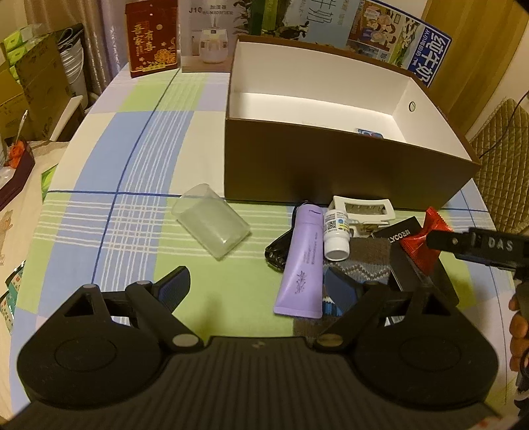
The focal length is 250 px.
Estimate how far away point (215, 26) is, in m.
0.365
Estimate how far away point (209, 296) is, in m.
0.230
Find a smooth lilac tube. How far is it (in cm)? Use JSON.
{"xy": [300, 293], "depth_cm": 21.4}
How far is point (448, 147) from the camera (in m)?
0.295
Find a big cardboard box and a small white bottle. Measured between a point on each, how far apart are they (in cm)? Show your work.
Big cardboard box: at (300, 100), depth ~ 42.4 cm
Small white bottle: at (335, 220), depth ~ 23.7 cm
Offset in the image plane ~ 21.4 cm
Depth offset = 42.4 - 23.7 = 18.7 cm
Distance = sqrt(offset in the image plane**2 + depth offset**2) = sqrt(21.4**2 + 18.7**2) = 28.4 cm
